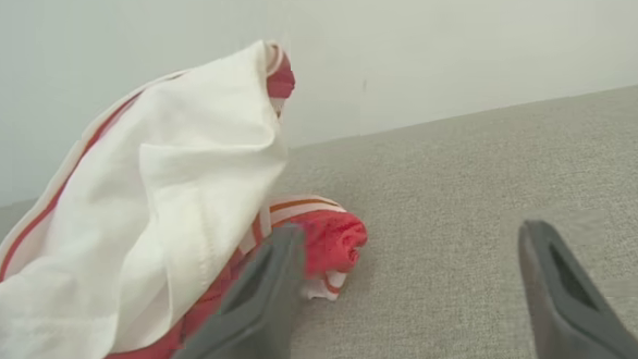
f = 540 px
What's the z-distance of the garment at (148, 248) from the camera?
about 20.4 cm

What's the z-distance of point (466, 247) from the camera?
about 27.0 cm

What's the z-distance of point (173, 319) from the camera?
about 19.8 cm

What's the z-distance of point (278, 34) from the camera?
about 63.8 cm

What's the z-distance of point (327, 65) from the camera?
about 64.3 cm

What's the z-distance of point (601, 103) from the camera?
about 39.0 cm

